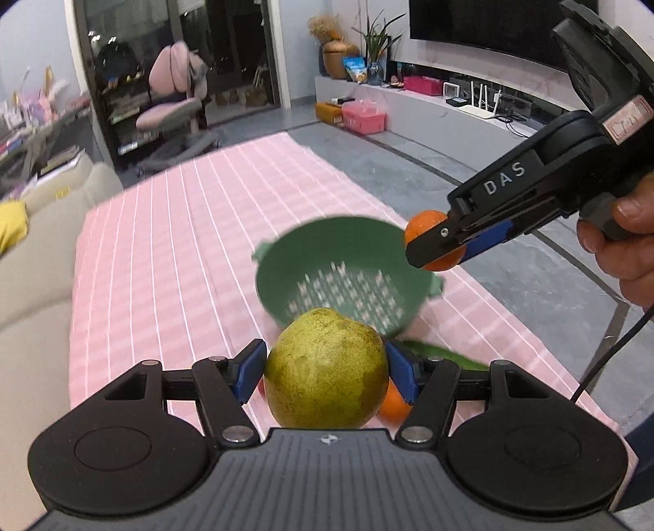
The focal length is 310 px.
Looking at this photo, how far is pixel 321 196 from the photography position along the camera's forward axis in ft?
1.94

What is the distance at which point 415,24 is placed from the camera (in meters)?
1.38

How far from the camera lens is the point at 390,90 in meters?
1.75

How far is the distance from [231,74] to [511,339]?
406.3 centimetres

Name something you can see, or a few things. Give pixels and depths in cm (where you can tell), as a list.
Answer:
- yellow-green pear [324, 369]: 11.7 cm
- pink desk chair [163, 114]: 154.1 cm
- large dark screen [482, 29]

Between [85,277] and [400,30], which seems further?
[400,30]

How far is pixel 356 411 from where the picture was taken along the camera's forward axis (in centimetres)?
11.7

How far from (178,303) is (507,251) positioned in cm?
110.3

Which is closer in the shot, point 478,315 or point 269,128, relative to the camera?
point 478,315

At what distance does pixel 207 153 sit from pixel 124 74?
1.02m

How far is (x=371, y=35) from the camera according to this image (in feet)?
5.65

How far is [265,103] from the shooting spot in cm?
288.1

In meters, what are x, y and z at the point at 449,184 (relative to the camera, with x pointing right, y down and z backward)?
(0.597, -0.439, -1.390)

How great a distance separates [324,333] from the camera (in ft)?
0.42

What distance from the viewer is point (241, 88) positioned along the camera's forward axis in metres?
3.30

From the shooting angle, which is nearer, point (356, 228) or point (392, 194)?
point (356, 228)

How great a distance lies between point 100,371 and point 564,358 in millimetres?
1103

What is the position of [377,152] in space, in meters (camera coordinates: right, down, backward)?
(0.282, -0.707, -1.689)
